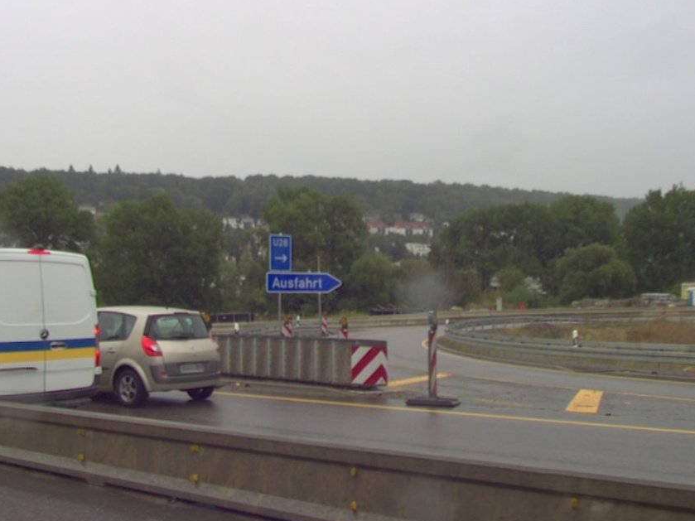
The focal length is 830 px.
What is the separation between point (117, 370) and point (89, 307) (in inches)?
34.1

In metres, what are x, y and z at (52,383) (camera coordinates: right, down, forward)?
(-3.42, 1.38, 9.22)

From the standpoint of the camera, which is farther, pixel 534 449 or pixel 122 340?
pixel 122 340

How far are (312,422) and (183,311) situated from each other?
3.03m

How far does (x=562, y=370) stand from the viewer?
27261mm

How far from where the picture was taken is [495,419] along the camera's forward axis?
11.7 metres

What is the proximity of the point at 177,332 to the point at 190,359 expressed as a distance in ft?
1.52

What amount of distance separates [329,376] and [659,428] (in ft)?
21.4

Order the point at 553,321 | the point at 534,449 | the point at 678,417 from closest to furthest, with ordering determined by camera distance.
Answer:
the point at 534,449, the point at 678,417, the point at 553,321

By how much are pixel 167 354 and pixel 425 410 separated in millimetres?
4067

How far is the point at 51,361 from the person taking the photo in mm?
9185

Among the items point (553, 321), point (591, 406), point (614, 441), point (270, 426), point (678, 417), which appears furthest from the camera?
point (553, 321)

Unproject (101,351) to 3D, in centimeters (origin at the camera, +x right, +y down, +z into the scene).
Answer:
(-301, 108, 981)

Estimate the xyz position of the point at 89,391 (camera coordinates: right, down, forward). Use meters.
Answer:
(-3.11, 1.53, 9.64)

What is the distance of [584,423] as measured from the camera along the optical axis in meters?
11.3

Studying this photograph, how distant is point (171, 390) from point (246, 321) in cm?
6261

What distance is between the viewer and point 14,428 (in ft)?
25.8

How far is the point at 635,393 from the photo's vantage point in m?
16.9

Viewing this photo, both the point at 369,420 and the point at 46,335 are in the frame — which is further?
the point at 369,420

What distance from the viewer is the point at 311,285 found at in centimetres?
2107

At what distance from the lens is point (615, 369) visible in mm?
27557

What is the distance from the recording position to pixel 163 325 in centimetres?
1265

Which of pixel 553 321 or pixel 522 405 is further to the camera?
pixel 553 321
